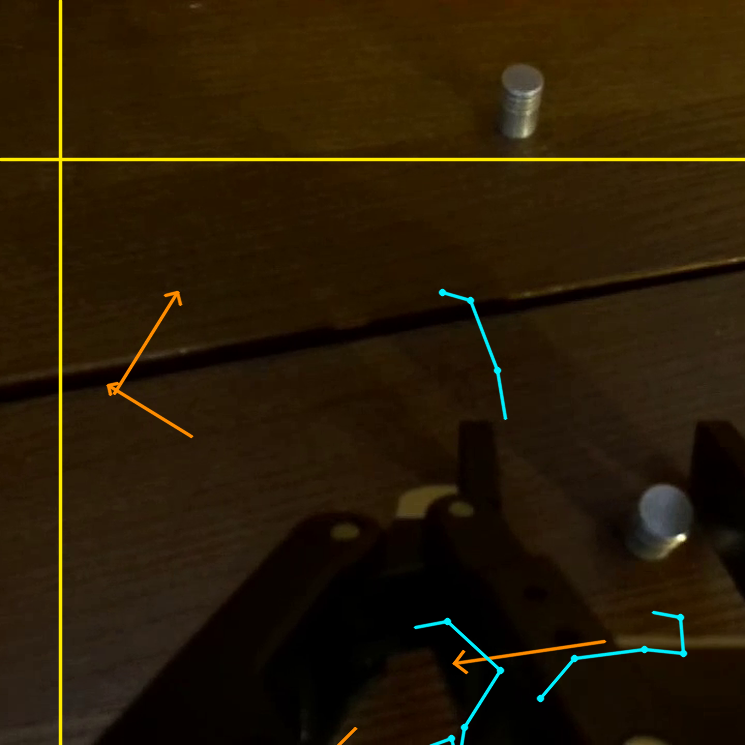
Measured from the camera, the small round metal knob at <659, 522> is fifteen centimetres away.
